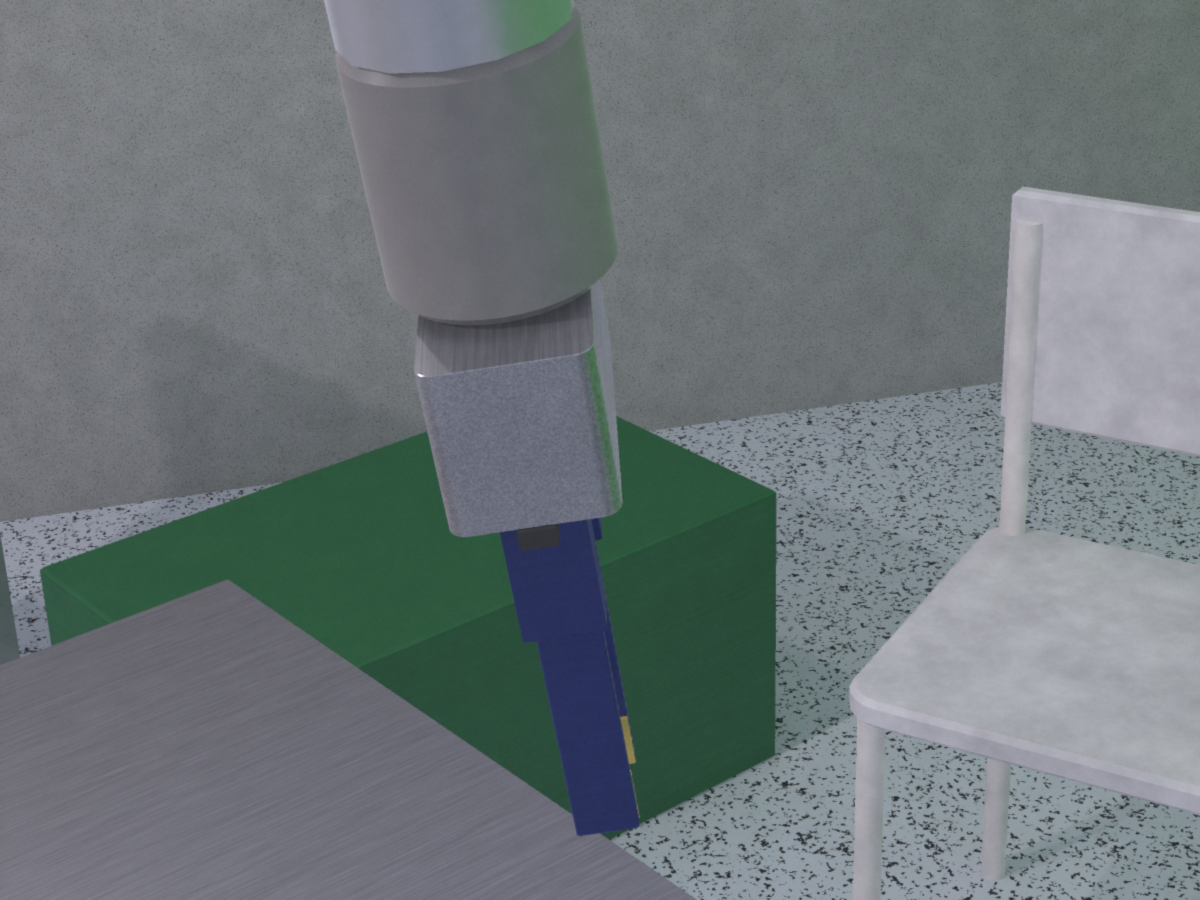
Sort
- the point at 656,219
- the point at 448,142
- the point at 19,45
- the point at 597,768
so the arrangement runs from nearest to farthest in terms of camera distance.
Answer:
the point at 448,142
the point at 597,768
the point at 19,45
the point at 656,219

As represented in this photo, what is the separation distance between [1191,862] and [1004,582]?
0.547 m

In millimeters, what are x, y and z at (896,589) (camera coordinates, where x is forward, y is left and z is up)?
(3306, -436, -205)

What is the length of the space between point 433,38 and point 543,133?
0.035m

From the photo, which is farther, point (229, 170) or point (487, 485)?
point (229, 170)

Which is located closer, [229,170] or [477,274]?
[477,274]

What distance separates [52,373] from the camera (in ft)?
11.513

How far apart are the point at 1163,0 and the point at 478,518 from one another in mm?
3438

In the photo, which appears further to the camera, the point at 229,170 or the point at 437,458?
the point at 229,170

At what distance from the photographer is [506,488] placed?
21.02 inches

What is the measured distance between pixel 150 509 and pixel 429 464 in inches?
36.56

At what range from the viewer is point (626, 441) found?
9.459ft

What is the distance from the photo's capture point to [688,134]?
362.3cm

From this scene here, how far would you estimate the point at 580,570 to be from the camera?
0.568m

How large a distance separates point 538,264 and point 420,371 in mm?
37

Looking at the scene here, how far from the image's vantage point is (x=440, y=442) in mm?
527

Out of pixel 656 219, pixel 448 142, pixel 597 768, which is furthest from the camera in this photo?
pixel 656 219

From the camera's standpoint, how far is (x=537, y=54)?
50.5 cm

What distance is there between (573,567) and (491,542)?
208.0 centimetres

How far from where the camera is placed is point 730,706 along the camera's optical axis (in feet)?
9.256

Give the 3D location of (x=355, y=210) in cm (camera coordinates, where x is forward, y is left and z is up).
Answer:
(352.9, 38.4, 37.6)

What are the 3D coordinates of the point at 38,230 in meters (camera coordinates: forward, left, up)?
(3.410, 0.851, 0.333)

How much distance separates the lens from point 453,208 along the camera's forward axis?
1.693ft
